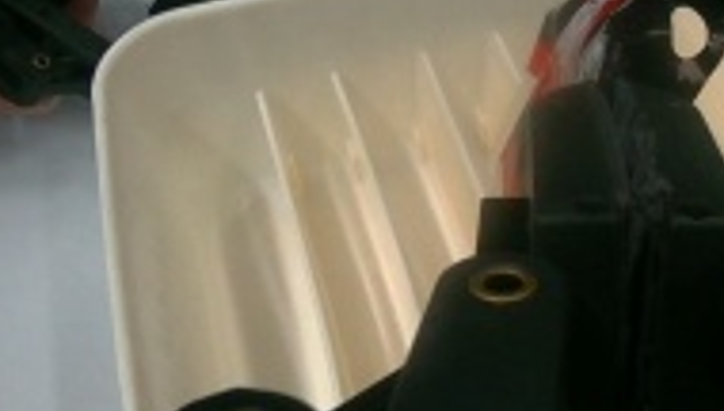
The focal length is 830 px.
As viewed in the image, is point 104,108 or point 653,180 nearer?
point 653,180

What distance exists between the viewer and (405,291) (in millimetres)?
288

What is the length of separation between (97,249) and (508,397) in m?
0.277

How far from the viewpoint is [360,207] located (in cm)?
30.9

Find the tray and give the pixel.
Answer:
[291, 157]

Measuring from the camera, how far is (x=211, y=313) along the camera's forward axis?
0.945 ft

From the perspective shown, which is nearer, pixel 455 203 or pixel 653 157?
pixel 653 157

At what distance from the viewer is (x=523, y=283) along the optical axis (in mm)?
74

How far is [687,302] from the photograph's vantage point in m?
0.077

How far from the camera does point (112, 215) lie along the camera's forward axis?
21.3 cm

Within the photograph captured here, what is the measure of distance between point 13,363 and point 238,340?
0.234ft

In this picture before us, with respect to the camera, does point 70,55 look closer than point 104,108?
No

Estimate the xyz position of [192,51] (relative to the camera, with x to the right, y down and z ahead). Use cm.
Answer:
(-4.9, -4.6, 25.5)

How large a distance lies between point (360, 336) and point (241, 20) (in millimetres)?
109

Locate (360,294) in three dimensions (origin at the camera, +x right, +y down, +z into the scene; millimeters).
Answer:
(1, 30, 292)

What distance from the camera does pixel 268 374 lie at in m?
0.282

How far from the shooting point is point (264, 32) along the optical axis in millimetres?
256

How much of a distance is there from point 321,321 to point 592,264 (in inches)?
8.00
